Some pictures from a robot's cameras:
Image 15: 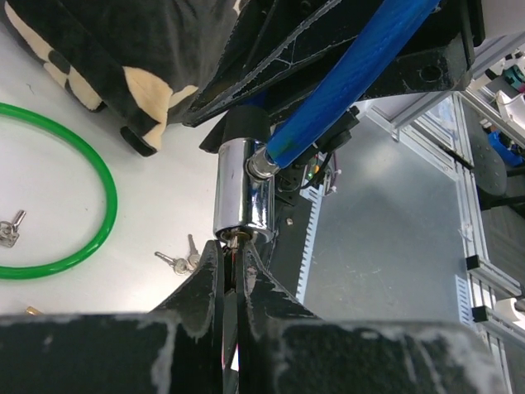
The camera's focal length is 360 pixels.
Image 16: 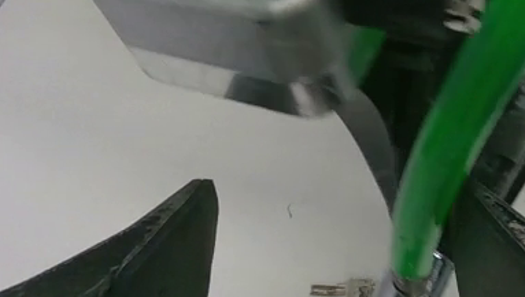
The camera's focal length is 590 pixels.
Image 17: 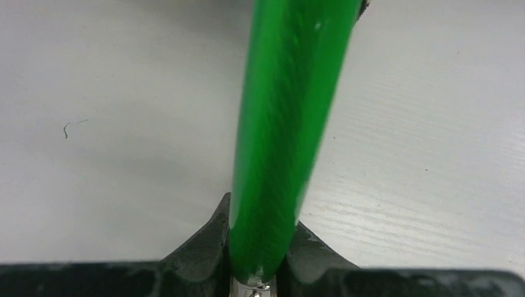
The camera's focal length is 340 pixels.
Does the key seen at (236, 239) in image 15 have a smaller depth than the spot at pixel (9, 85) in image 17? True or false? true
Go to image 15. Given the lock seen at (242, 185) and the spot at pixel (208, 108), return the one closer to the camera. lock seen at (242, 185)
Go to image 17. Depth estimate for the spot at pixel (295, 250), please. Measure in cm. 8.5
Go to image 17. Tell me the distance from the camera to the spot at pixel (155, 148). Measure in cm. 22.4
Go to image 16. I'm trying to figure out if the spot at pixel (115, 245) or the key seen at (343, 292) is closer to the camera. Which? spot at pixel (115, 245)
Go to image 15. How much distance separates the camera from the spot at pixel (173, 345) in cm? 3.4
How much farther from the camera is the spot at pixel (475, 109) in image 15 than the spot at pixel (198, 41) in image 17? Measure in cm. 97.6
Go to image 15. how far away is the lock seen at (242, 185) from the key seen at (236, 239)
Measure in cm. 2.1
